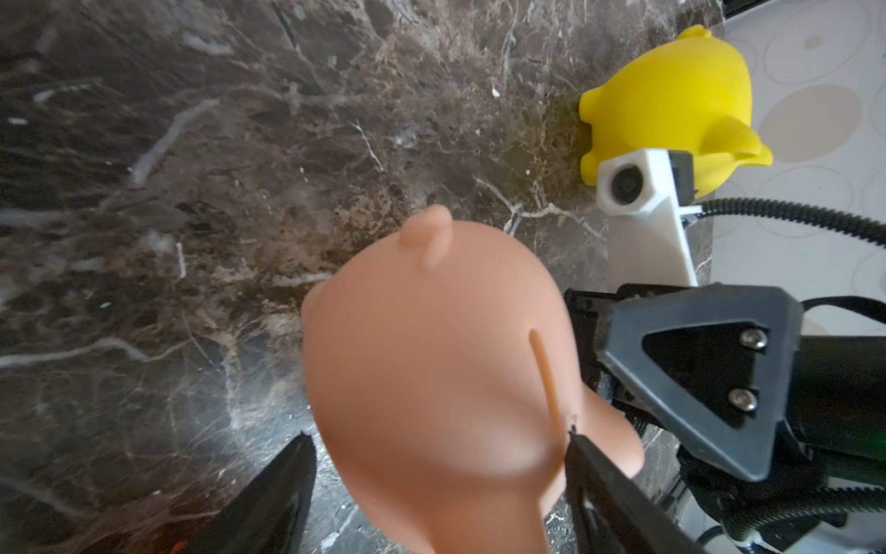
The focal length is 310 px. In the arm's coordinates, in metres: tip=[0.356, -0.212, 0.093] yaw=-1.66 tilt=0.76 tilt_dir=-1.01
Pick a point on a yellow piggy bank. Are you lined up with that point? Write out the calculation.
Yellow piggy bank: pixel (675, 102)
Going straight down, the gripper lands at: (438, 452)
Error right in the picture ≈ 0.203 m
Error up in the picture ≈ 0.158 m
Picture right, in the arm's axes = (cos(yaw), sin(yaw)) = (cos(-1.66), sin(-1.66)) = (-0.089, -0.996)
Picture up, in the arm's axes = (-sin(yaw), cos(yaw)) = (0.996, -0.089)
Move = error right · picture right + error up · picture up = 0.203 · (-0.089, -0.996) + 0.158 · (0.996, -0.089) = (0.139, -0.216) m
Target = tip + move = (0.356, -0.212) + (0.139, -0.216) = (0.495, -0.428) m
Distance to move = √(0.139² + (-0.216)²) = 0.257 m
Lined up (within 0.02 m)? 0.257 ≥ 0.02, so no
